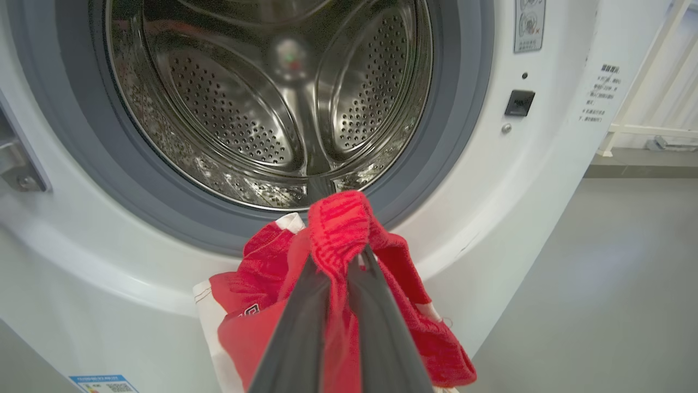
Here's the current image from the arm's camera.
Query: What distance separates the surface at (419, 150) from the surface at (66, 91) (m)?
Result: Just about 0.259 m.
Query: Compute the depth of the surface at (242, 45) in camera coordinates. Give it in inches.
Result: Looks like 15.6 in.
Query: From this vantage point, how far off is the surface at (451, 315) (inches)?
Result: Approximately 13.5 in.
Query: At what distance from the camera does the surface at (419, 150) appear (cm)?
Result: Close to 24.5 cm.
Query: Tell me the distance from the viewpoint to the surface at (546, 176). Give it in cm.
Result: The depth is 23.9 cm.
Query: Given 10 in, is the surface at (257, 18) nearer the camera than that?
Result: No
